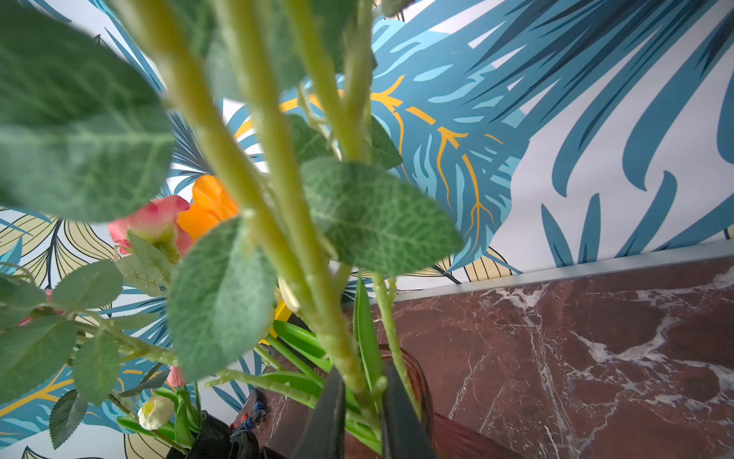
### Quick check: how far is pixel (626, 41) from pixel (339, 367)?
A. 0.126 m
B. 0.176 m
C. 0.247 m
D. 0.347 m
D. 0.347 m

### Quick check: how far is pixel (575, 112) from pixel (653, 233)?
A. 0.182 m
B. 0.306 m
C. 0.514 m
A. 0.182 m

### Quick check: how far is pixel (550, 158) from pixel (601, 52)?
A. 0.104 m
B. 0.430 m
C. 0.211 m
A. 0.104 m

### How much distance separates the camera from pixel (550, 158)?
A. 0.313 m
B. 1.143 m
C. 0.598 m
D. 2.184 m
A. 0.313 m

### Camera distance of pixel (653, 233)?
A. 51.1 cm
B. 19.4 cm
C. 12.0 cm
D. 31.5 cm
D. 31.5 cm

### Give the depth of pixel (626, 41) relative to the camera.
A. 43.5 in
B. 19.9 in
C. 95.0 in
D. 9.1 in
D. 9.1 in

